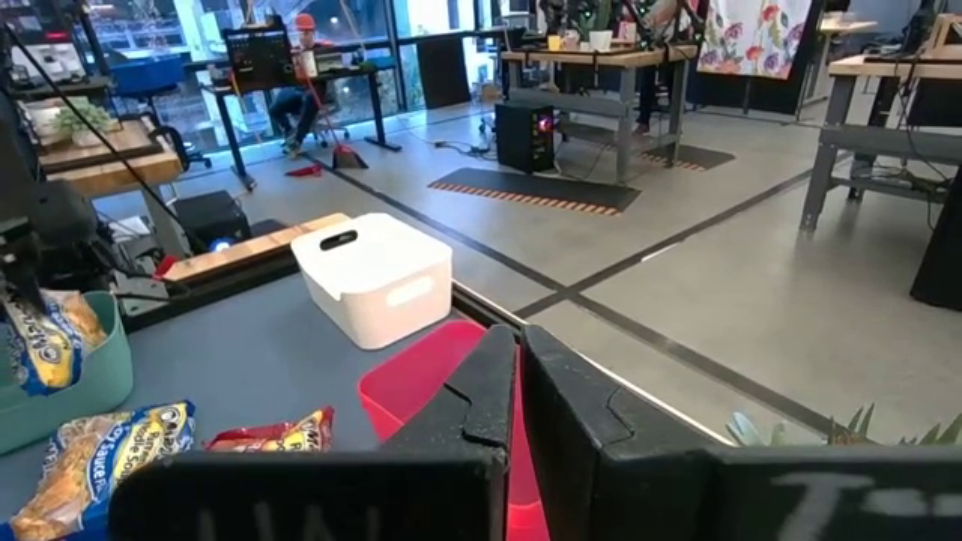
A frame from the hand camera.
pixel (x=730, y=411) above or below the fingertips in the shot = below
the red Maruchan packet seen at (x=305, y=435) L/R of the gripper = left
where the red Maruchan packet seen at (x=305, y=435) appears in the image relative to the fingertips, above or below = below
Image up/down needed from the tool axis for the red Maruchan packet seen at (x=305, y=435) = down
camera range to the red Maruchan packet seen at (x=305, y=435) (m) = 0.401
